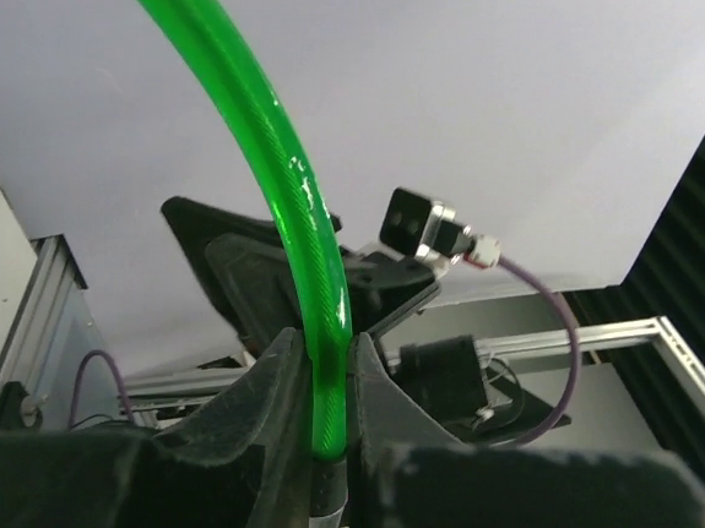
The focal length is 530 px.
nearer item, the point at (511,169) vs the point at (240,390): the point at (240,390)
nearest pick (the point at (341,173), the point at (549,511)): the point at (549,511)
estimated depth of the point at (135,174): 61.4 centimetres
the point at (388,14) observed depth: 54.9 centimetres
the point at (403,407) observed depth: 8.9 centimetres
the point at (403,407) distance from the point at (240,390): 3.0 centimetres
